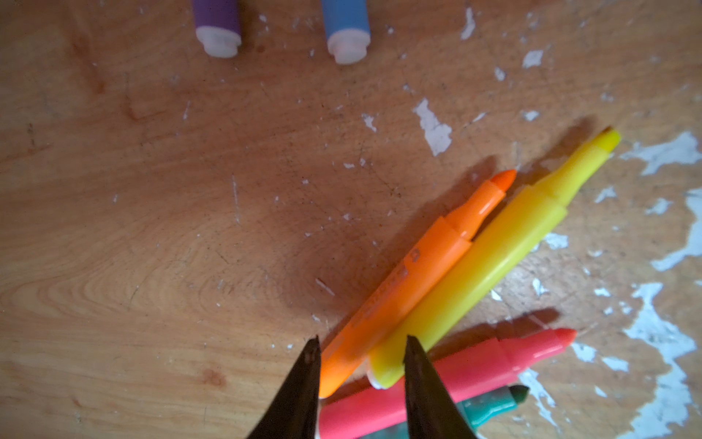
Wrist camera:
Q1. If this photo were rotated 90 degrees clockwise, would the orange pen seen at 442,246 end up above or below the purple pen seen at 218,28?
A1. Below.

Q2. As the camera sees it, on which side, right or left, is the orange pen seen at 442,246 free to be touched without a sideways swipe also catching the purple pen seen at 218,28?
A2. Right.

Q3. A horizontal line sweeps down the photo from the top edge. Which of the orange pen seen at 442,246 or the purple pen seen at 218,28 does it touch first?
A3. The purple pen.

